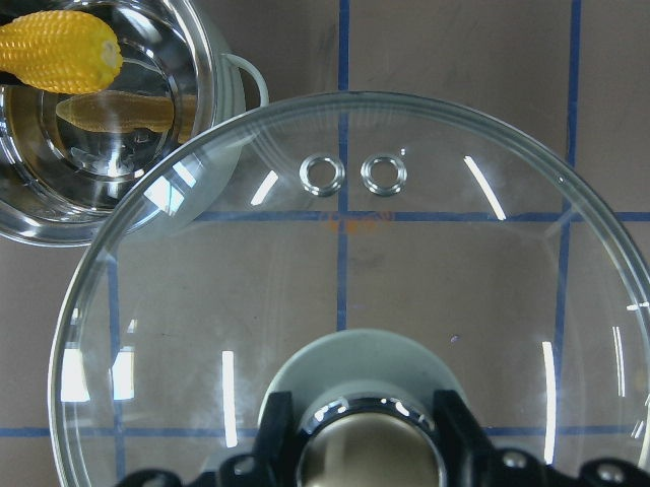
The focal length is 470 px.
* **nearer of pixel (328,367) and pixel (213,146):** pixel (328,367)
* **pixel (101,252) behind pixel (327,374) (depth):** 6 cm
* **closer to camera (pixel (120,373) vs pixel (623,195)):** pixel (120,373)
